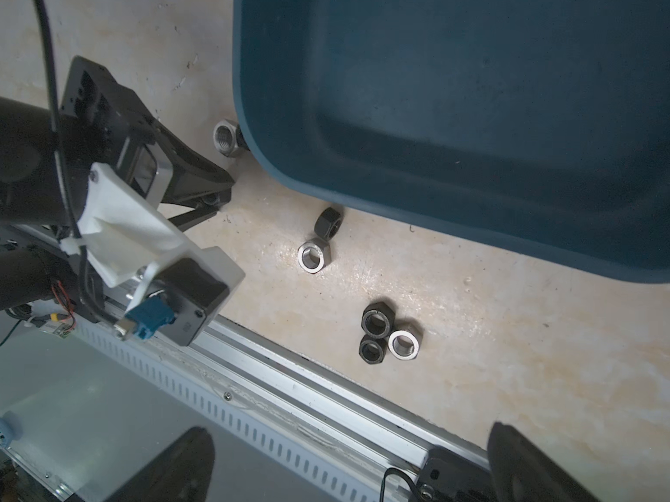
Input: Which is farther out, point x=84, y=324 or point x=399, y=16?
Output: Looks like point x=84, y=324.
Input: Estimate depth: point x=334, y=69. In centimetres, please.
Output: It's about 20.5cm away.
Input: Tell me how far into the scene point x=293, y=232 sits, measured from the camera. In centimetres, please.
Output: I'd estimate 25.3cm.
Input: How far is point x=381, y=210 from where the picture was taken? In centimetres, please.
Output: 14.9cm or so.
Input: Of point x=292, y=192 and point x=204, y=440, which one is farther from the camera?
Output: Looks like point x=292, y=192.
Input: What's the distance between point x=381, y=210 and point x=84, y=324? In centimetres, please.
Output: roughly 47.2cm
